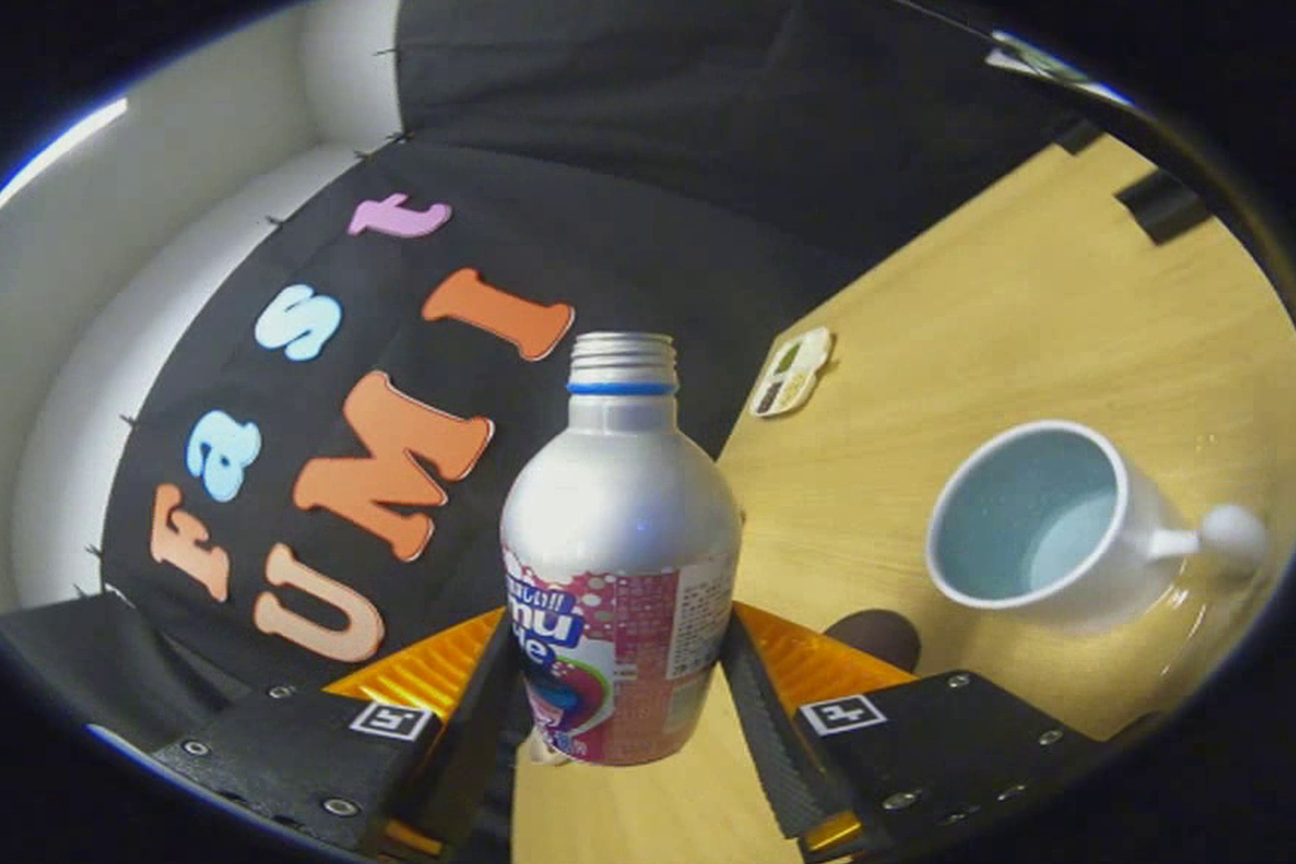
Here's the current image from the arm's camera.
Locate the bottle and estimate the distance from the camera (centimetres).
<620, 558>, 10.0 cm
